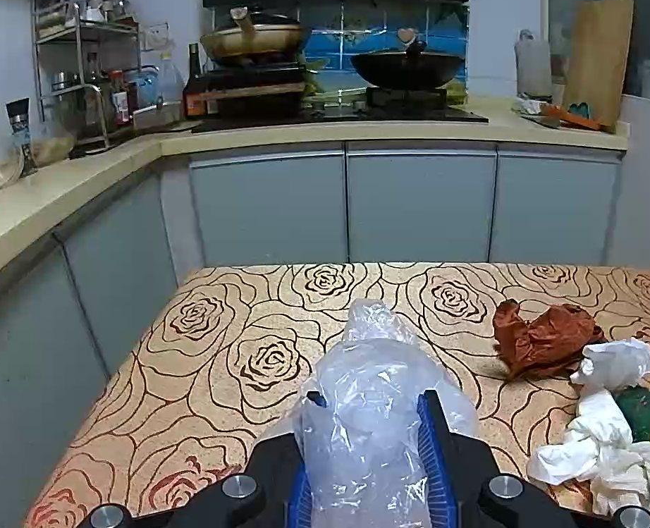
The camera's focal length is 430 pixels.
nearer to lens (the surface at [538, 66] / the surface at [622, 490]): the surface at [622, 490]
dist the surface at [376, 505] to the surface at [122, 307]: 76.3 centimeters
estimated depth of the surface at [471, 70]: 137.0 centimeters
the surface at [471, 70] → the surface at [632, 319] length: 126.9 centimeters
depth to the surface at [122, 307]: 74.7 centimeters
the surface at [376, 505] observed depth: 9.3 centimeters
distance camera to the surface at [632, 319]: 36.0 centimeters
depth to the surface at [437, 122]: 95.6 centimeters
